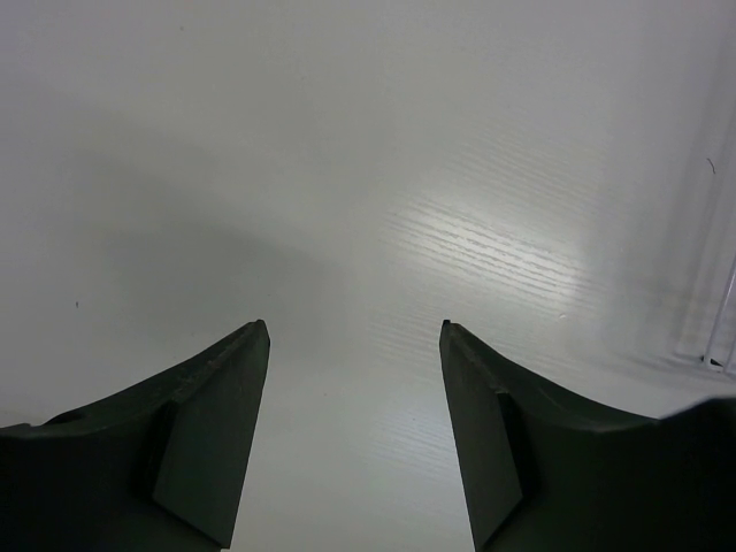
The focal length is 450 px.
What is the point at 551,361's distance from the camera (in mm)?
299

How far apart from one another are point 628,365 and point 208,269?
0.928ft

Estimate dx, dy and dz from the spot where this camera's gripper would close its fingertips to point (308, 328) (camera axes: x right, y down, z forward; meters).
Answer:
(-0.033, 0.014, 0.136)

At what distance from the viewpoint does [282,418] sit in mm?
291

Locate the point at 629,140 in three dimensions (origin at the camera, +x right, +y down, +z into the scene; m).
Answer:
(0.163, -0.086, 0.283)

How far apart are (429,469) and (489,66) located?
0.860 feet

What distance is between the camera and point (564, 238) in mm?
289

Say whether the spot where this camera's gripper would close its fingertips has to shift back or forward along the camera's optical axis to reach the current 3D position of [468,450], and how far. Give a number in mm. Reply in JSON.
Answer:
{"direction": "back", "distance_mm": 34}

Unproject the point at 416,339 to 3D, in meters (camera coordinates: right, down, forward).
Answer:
(0.029, 0.041, 0.291)

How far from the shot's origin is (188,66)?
26.1cm

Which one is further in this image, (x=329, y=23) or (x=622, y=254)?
(x=622, y=254)

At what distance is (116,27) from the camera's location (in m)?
0.255

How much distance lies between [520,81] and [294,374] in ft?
0.755

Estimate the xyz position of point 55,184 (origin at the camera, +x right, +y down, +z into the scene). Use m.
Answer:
(-0.187, -0.054, 0.263)

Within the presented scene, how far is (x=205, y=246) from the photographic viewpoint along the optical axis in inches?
10.78

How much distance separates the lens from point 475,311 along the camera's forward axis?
0.291 metres

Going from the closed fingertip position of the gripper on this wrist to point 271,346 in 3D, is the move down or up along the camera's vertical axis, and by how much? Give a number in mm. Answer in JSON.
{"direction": "down", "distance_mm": 26}

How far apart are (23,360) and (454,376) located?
0.916 ft

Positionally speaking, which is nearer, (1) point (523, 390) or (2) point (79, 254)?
(1) point (523, 390)

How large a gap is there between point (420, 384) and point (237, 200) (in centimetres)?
16.4

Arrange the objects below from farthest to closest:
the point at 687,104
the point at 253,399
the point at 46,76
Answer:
the point at 687,104, the point at 46,76, the point at 253,399

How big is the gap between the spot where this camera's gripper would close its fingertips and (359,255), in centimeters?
13.6

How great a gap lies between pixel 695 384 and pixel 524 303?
0.452ft

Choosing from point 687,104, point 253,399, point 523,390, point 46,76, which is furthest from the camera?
point 687,104

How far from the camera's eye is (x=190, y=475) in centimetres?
8.9

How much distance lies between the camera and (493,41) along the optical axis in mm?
270

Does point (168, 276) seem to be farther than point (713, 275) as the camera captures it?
No
